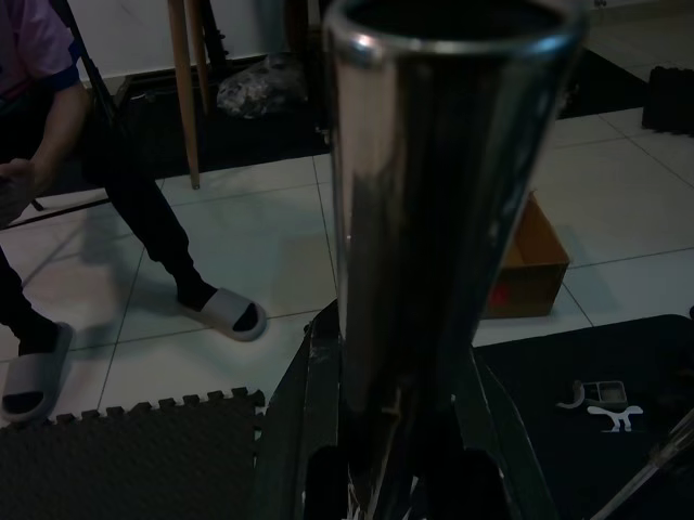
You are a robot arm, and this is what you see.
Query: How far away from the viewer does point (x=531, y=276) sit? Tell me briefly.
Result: Approximately 33.3 inches.
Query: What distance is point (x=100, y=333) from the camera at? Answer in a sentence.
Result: It's 39.4 inches away.
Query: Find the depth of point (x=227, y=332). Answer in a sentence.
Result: The depth is 37.5 inches.
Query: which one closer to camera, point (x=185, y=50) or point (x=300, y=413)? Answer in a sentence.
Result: Pretty sure it's point (x=300, y=413).
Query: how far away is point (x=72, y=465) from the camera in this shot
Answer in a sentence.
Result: The depth is 30.2 inches.
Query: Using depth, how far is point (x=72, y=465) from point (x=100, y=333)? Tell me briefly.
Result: About 12.6 inches.
